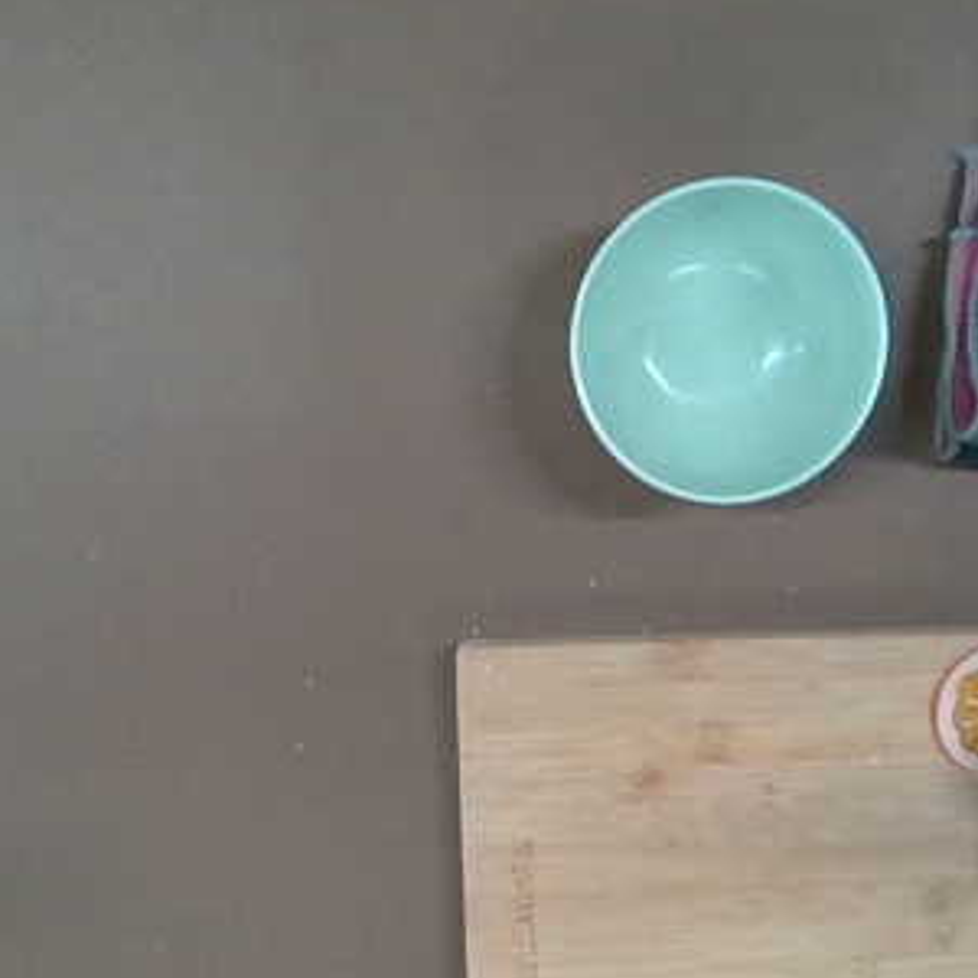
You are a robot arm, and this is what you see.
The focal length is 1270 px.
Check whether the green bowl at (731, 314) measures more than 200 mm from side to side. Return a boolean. false
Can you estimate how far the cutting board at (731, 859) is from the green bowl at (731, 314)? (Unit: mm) 234 mm
